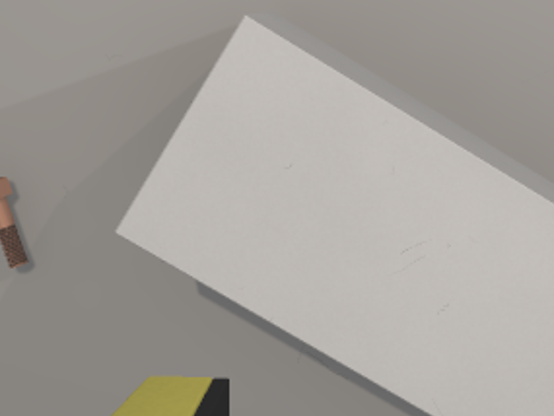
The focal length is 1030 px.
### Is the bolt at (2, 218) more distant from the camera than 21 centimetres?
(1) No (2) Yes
(2)

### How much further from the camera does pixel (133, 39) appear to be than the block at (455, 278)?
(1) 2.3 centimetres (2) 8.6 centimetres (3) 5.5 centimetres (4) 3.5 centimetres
(3)

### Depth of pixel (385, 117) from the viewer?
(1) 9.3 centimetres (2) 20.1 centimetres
(2)

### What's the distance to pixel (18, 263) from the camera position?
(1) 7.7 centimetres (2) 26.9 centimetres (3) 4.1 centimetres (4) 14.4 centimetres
(2)

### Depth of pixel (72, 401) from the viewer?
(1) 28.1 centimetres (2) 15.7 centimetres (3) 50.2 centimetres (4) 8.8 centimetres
(1)

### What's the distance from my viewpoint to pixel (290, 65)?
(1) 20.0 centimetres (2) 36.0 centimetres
(1)

